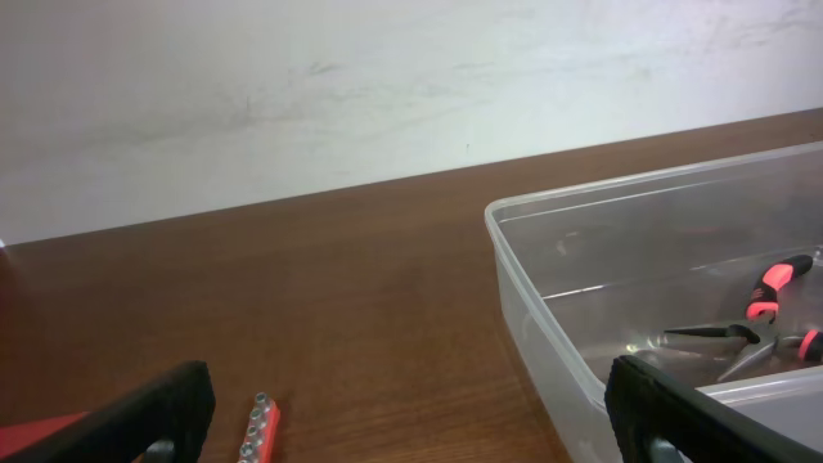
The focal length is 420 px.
<question>How far away along the pointing direction is the pliers from the gripper fingertips?</question>
<answer>Estimated 157 mm.</answer>
<question>In order to align with the pliers, should the arm translate left or right?</question>
<answer>Right for the pliers.</answer>
